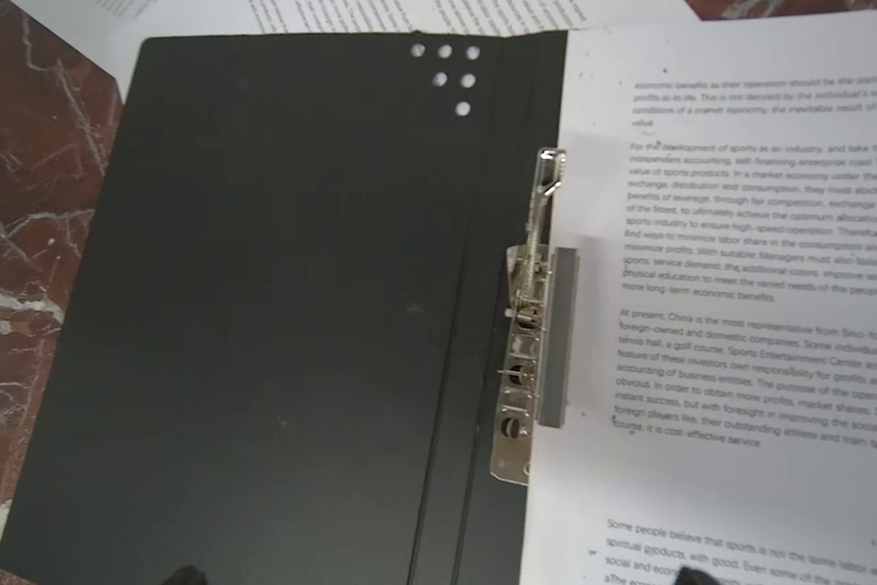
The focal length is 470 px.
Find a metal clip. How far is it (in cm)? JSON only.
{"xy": [541, 269], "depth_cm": 21.1}
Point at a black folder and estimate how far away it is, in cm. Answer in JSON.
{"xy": [264, 439], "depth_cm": 23.5}
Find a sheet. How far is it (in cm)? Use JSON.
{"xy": [836, 199], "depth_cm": 19.2}
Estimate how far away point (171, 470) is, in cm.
24.5
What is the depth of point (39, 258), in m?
0.294
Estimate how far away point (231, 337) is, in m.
0.250
